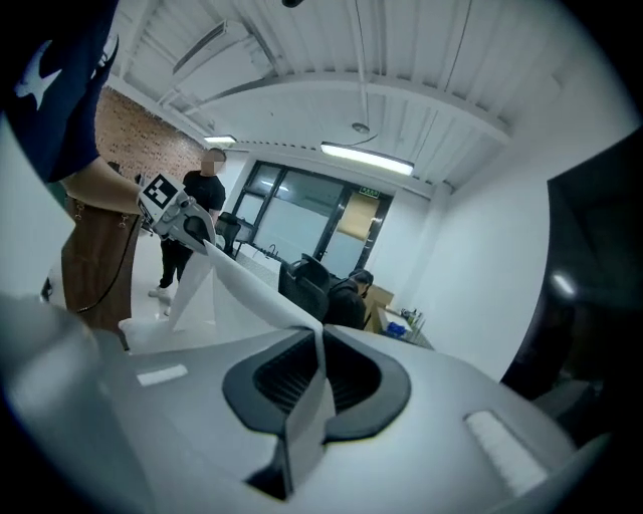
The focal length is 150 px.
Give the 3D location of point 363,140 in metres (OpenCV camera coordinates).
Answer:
(0.602, -1.664, 1.916)

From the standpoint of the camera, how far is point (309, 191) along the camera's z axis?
10.388ft

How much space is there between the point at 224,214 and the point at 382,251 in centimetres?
278.0

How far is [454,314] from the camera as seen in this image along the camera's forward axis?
93.9 cm

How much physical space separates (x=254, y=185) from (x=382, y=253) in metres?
3.48

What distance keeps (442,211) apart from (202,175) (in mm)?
2980

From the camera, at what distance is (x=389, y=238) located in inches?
92.41

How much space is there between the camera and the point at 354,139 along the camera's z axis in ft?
6.46

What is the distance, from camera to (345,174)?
2.73 metres

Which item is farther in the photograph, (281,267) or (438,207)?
(438,207)

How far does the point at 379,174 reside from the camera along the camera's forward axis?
2.36 m

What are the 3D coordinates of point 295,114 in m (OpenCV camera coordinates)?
(-0.411, -2.103, 1.838)

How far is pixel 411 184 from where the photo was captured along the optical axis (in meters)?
2.21

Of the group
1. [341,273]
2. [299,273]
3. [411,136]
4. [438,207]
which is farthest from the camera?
[341,273]

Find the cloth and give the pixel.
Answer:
(236,281)

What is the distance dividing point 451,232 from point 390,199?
1422 millimetres

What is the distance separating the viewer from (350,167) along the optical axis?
250.4cm

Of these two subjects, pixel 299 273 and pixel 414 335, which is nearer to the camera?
pixel 299 273
